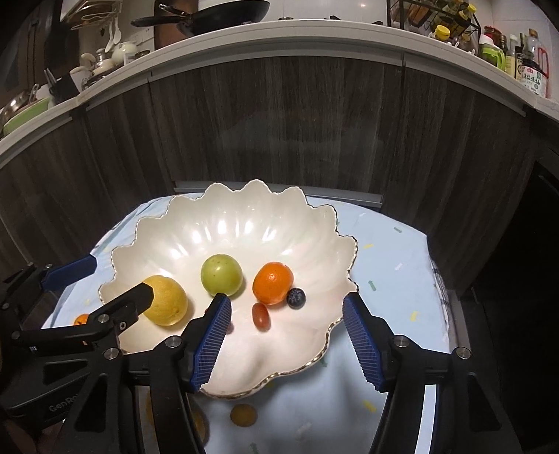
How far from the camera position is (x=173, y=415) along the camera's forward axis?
0.040 m

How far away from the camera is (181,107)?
0.463 m

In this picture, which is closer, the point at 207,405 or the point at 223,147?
the point at 207,405

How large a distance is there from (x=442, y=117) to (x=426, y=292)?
36.9 cm

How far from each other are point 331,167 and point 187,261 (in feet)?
1.197

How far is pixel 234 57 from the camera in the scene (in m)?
0.370

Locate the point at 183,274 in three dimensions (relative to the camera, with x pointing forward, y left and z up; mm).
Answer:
(278, 127, -62)

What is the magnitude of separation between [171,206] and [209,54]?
1.149ft

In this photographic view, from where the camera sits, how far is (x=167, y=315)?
0.635ft

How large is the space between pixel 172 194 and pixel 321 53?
56.1 centimetres

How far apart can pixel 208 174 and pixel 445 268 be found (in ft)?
2.548

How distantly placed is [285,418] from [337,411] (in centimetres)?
4.7

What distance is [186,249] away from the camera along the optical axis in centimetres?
30.5

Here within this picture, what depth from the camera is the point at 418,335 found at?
18.8 cm

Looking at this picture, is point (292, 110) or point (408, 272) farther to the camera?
point (292, 110)

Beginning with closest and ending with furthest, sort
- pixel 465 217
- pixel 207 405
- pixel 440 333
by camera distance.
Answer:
pixel 207 405 → pixel 440 333 → pixel 465 217

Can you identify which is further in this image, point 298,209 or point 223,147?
point 223,147

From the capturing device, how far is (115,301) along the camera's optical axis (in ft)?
0.329

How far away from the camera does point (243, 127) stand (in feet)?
1.559

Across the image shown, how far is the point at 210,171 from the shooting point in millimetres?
568

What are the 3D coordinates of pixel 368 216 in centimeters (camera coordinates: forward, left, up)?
(35.2, -14.5, 1.8)

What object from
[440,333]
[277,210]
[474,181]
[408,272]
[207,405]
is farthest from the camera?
[474,181]

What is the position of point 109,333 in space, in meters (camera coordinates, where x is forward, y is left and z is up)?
(0.080, 0.085, -0.051)
